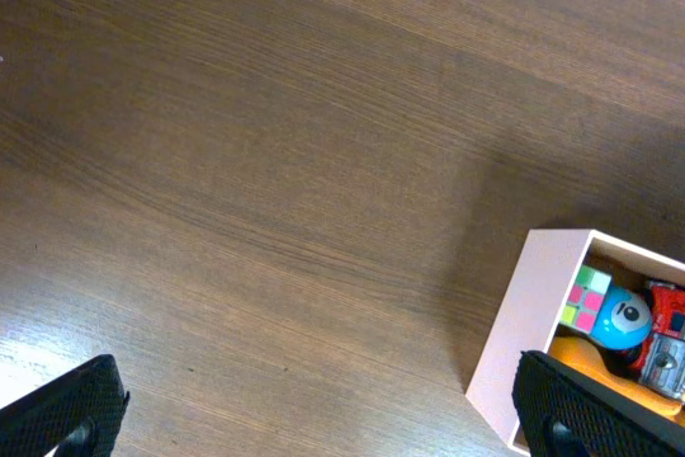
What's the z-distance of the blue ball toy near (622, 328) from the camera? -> 36.9 cm
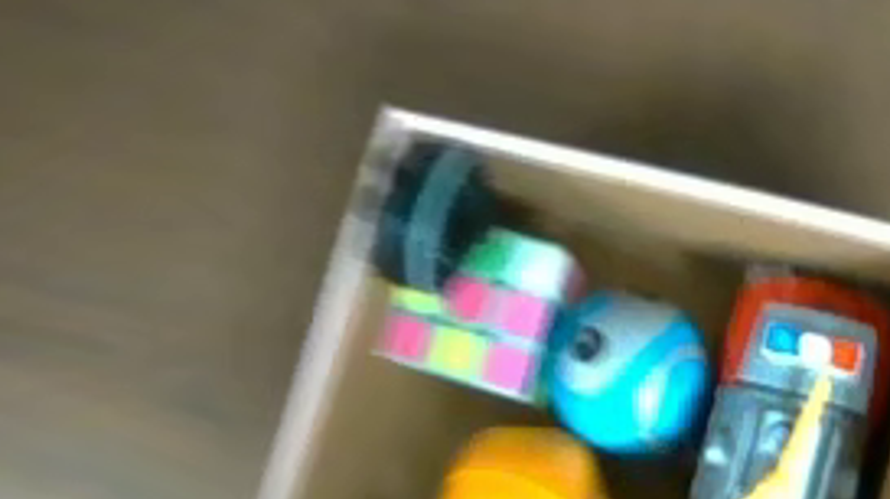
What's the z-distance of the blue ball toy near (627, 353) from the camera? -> 36.6 cm
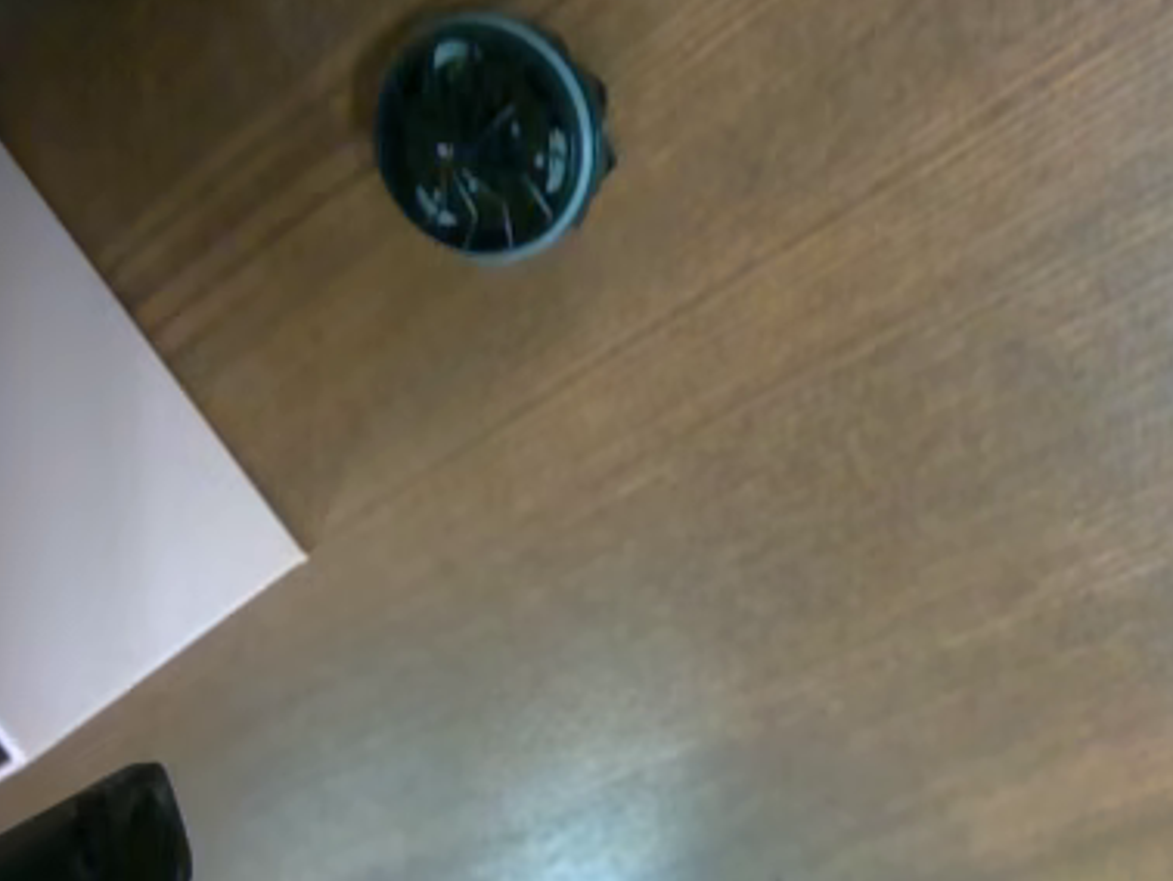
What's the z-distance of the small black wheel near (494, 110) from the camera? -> 21.9 cm
